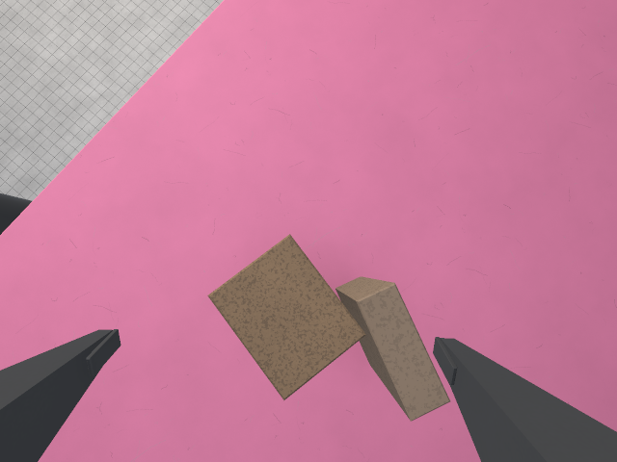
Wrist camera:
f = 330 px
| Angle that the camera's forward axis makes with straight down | 6° |
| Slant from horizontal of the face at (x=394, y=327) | 0° |
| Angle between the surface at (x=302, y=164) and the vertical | 90° |
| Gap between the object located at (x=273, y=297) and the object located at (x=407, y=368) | 0.5 cm |
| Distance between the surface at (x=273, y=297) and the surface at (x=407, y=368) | 8.1 cm |
